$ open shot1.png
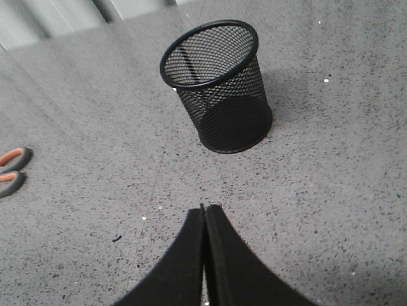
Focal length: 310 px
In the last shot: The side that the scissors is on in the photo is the left.
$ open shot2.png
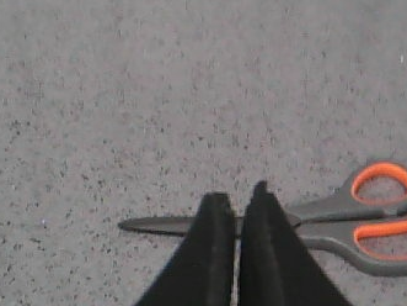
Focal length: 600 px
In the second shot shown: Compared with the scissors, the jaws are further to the left in the image.
